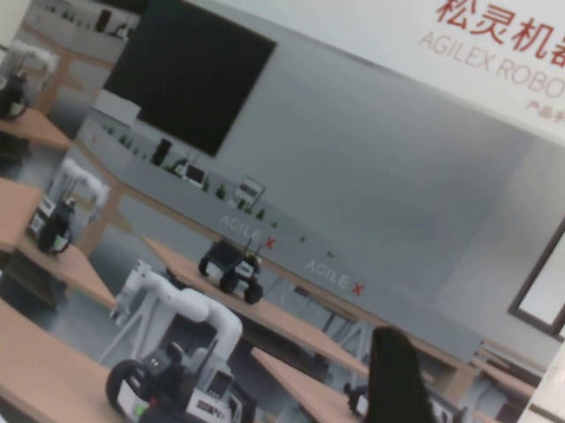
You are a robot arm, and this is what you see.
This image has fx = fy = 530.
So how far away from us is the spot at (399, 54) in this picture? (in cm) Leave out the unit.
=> 20
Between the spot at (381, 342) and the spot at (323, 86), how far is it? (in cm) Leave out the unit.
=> 13
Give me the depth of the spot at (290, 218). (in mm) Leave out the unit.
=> 207
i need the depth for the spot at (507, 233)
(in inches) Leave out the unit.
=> 7
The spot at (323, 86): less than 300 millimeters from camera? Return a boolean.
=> True
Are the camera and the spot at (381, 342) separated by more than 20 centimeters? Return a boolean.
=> False
